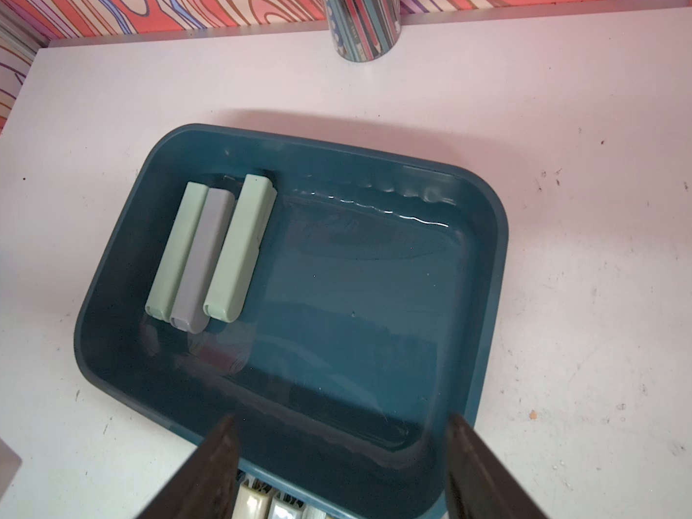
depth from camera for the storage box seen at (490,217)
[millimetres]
251 mm.
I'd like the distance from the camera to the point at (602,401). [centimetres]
26.0 cm.
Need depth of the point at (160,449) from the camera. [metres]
0.333 m.
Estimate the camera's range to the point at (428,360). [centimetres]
29.5 cm.
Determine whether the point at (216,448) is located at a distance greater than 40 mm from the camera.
Yes.
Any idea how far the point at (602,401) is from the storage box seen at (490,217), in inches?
6.3 in.
